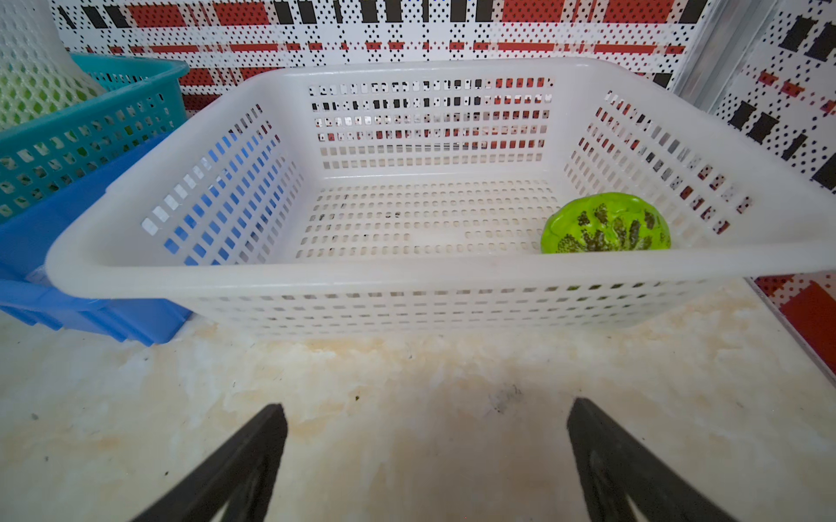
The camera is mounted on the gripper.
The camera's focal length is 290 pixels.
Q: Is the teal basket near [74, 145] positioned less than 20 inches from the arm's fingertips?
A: Yes.
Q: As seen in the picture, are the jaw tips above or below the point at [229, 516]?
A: Above.
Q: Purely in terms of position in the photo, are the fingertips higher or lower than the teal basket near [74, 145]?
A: Lower.
